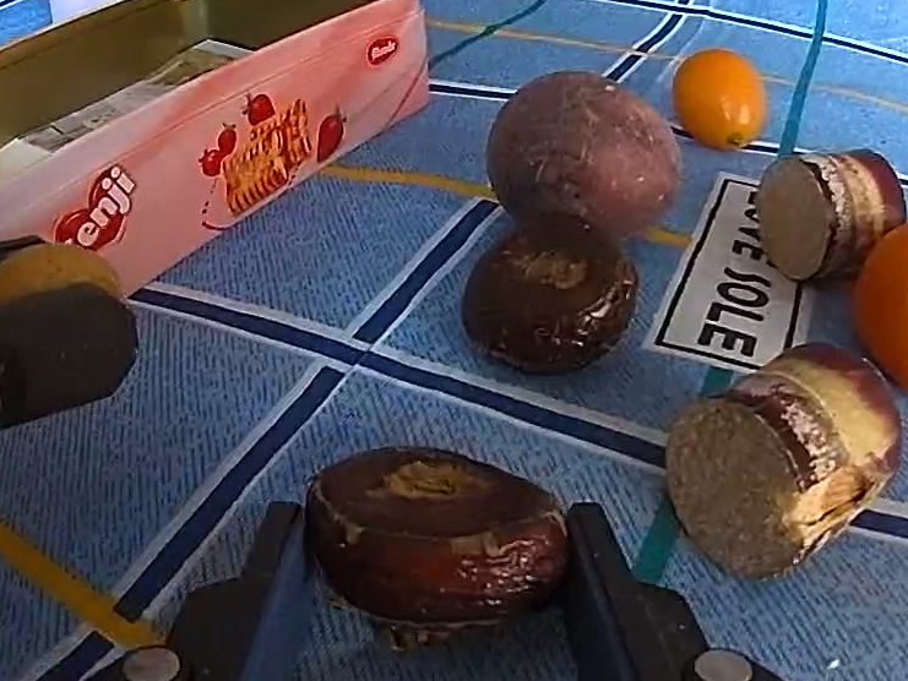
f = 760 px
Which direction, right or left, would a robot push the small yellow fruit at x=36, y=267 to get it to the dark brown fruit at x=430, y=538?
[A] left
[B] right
[B] right
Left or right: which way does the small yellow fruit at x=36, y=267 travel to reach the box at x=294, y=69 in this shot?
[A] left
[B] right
[B] right
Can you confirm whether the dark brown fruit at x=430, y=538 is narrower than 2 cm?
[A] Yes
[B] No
[B] No
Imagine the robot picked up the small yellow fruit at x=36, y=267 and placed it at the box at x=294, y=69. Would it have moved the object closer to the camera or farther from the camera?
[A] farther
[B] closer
[A] farther
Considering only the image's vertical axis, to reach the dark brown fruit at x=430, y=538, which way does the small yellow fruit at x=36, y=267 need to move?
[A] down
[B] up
[A] down
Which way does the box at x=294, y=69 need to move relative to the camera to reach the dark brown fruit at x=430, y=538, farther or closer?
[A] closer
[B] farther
[A] closer
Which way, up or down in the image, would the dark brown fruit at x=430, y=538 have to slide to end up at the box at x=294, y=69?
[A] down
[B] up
[B] up
